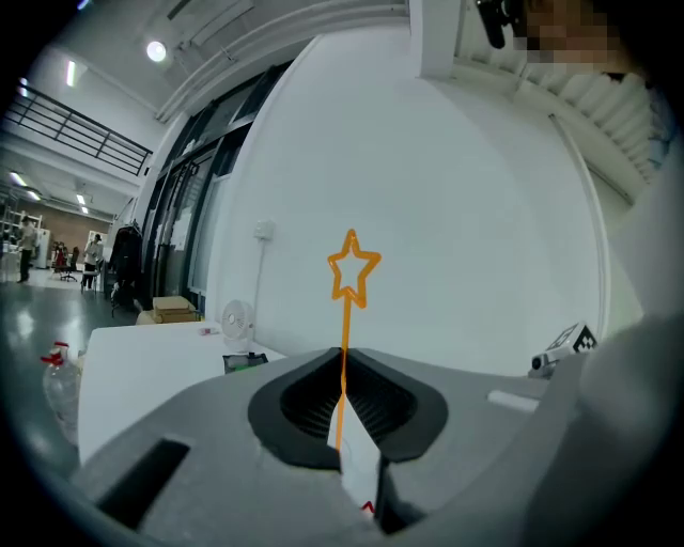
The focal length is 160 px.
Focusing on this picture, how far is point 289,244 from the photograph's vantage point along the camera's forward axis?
0.682 meters

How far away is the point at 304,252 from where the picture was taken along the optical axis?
66.2 centimetres

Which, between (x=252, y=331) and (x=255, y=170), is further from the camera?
(x=255, y=170)

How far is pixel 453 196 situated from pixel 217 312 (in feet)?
4.144

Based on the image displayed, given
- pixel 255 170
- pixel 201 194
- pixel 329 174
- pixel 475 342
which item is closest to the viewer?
pixel 475 342

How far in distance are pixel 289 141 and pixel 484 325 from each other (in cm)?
129.7

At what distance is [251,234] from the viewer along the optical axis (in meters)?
0.731

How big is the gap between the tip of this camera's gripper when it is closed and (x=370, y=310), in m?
0.482

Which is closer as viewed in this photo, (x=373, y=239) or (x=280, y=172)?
(x=373, y=239)

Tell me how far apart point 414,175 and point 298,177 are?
529 millimetres

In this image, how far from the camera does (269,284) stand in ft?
2.248

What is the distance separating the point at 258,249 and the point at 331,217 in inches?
15.13

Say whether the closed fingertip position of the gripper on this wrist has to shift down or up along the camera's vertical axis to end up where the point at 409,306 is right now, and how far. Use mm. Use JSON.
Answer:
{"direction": "down", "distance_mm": 76}

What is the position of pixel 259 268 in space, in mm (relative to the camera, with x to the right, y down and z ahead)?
(-392, -6, 704)

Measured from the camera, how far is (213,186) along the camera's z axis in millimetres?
1428

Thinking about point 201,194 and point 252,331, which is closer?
point 252,331

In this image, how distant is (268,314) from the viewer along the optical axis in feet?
2.208

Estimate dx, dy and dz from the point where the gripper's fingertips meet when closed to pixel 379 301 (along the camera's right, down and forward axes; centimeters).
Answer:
(12.5, 6.2, 46.0)

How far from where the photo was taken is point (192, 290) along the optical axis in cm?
127.2

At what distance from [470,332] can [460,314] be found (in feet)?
0.283

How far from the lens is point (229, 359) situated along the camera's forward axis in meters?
0.396

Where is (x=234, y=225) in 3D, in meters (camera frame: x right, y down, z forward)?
(-0.588, -0.239, 0.762)

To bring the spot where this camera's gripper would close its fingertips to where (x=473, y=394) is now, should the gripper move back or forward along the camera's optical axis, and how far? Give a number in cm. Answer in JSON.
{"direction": "back", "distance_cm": 7.2}

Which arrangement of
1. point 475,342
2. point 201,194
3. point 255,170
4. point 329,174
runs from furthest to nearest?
point 201,194 → point 255,170 → point 329,174 → point 475,342

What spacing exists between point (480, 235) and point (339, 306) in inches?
24.27

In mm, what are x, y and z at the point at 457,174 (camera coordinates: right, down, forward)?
(487, -406, 541)

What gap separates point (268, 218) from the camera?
72.0 cm
